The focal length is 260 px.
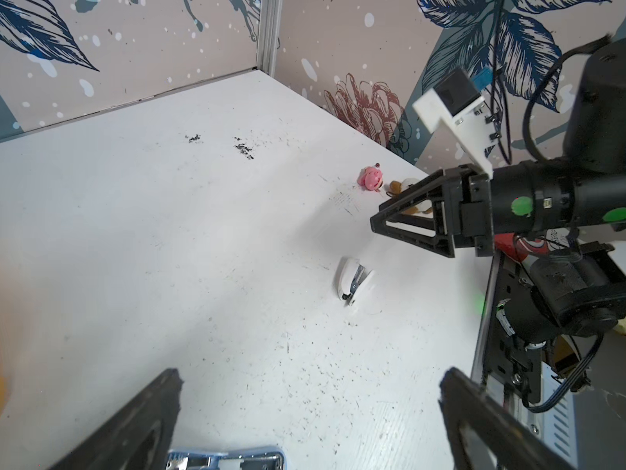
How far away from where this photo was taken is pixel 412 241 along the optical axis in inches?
10.06

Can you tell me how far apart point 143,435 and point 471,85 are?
28.3 cm

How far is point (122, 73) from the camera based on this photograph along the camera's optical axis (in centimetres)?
49.9

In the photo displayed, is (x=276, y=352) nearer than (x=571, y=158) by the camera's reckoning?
No

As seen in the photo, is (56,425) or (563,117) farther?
(563,117)

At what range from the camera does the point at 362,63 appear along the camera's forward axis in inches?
24.35

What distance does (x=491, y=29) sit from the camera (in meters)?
0.463

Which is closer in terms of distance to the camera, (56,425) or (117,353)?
(56,425)

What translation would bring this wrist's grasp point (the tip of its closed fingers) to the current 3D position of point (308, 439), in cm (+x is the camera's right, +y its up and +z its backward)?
(-0.2, -14.0, -17.1)

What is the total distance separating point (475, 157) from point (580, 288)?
0.211 m

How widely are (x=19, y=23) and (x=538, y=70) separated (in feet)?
2.681

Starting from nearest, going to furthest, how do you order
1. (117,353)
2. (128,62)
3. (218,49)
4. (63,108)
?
(117,353), (63,108), (128,62), (218,49)

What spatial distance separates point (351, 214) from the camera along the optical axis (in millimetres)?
472

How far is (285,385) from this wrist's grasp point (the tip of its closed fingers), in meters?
0.221

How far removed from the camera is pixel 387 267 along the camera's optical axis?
1.385 ft

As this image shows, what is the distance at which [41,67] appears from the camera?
15.91 inches

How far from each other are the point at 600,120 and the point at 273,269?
32.9 cm

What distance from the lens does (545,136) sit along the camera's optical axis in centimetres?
50.7

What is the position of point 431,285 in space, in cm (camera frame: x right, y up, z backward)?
(18.7, -7.4, -42.3)

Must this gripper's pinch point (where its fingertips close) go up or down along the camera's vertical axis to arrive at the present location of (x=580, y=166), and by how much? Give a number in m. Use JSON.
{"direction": "up", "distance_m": 0.095}

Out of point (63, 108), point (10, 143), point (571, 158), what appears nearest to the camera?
point (571, 158)

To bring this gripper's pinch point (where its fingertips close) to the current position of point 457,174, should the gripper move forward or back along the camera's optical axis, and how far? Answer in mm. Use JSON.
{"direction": "forward", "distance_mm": 133}

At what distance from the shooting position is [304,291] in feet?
1.178

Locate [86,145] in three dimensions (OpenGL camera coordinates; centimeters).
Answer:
(-36.3, 13.4, -41.5)

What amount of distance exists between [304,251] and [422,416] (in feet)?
0.776

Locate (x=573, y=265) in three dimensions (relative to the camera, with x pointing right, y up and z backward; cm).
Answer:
(30.3, -3.3, -31.1)

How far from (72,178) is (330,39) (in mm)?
594
